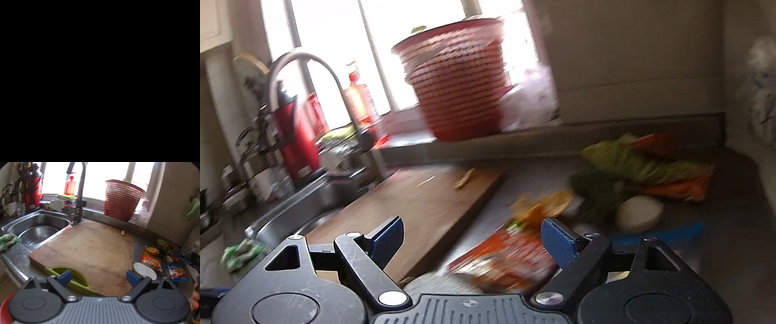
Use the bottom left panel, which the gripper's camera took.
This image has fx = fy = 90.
how far apart the steel tabletop at pixel (x=140, y=244) and the wooden cutting board at pixel (x=87, y=247)
a: 0.029 meters
b: 0.270 meters
c: 0.061 meters
d: 0.129 meters
Answer:
b
Please compute the straight-line distance between pixel (x=97, y=270) and pixel (x=108, y=270).
a: 0.046 meters
b: 0.079 meters
c: 0.027 meters
d: 0.134 meters
Answer:
c
Estimate the camera's range to the steel tabletop at pixel (x=140, y=244).
a: 0.420 meters
b: 0.198 meters
Answer:
a
